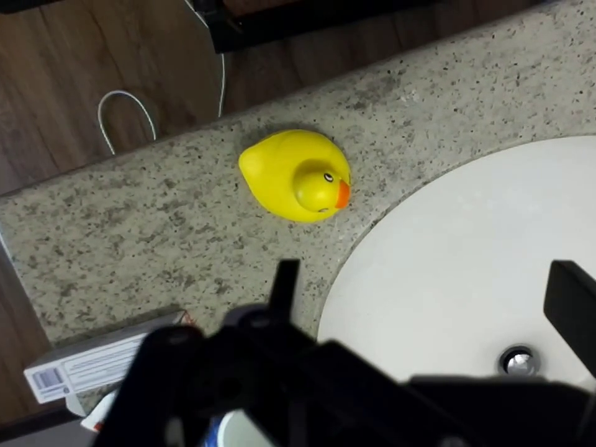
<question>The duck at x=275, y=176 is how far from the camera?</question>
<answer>approx. 14.0 in</answer>
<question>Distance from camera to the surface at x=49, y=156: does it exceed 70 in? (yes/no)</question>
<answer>no</answer>
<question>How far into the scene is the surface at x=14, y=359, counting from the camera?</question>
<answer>approx. 57.6 in</answer>
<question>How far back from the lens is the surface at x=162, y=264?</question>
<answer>approx. 16.2 in</answer>
